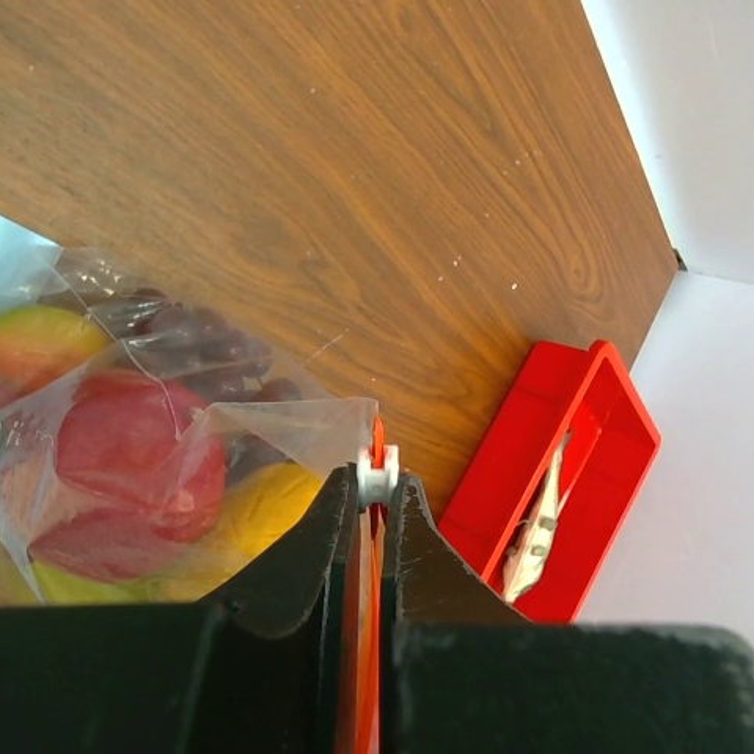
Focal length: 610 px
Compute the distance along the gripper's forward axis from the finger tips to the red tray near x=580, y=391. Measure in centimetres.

28.6cm.

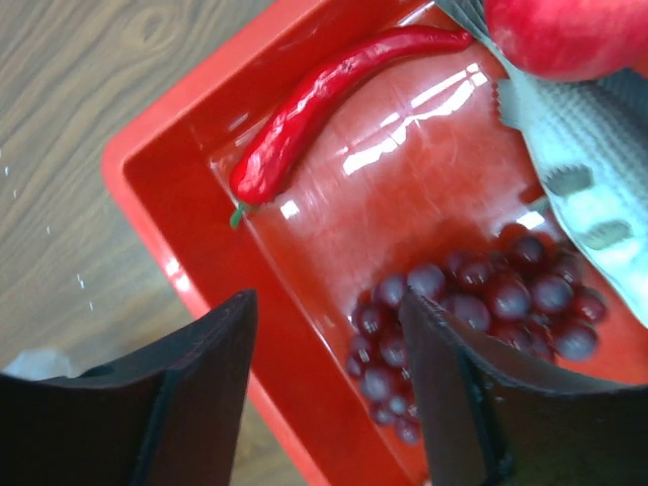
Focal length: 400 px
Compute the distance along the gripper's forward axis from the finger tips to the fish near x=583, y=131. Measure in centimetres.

8.1cm.

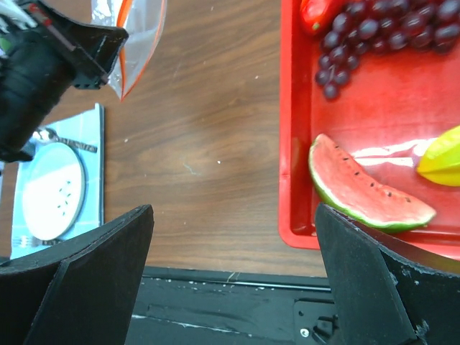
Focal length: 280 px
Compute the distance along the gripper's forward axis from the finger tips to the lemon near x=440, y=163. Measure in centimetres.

10.1cm.

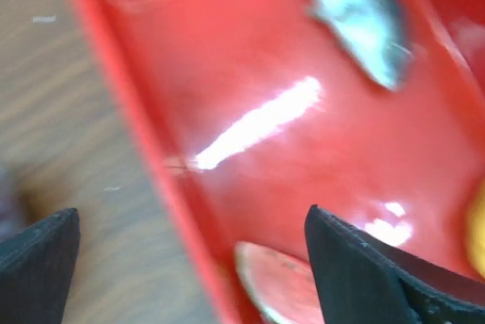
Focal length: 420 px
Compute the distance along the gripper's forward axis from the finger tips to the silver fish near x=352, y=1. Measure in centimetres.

24.0cm.

